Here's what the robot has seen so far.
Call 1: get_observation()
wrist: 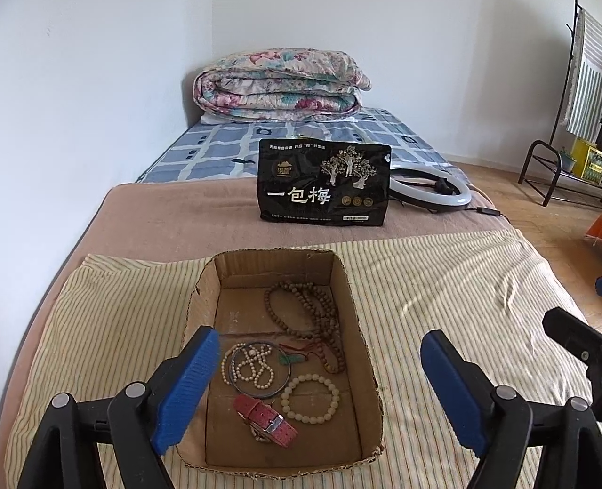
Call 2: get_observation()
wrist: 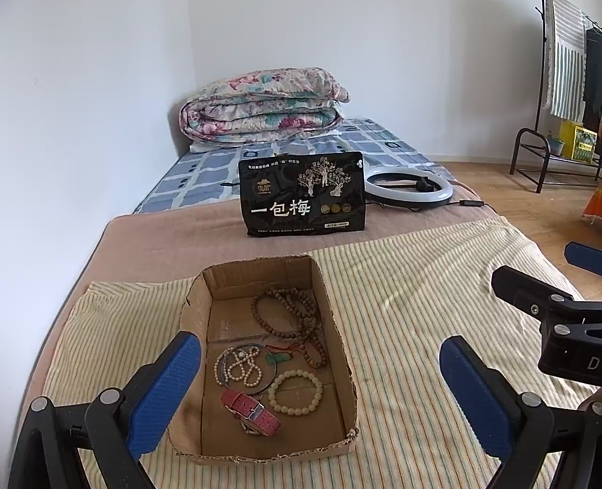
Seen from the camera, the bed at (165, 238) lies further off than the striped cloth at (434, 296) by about 19 cm.
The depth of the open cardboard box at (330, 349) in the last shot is 32 cm.
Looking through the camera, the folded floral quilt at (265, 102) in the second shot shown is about 115 cm away.
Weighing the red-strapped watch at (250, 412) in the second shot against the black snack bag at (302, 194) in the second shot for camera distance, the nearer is the red-strapped watch.
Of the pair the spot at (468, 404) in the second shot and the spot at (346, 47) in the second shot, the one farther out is the spot at (346, 47) in the second shot.
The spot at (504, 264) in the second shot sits 44 cm from the camera.
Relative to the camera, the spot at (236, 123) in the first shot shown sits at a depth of 115 cm.
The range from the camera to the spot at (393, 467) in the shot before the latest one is 21 cm.
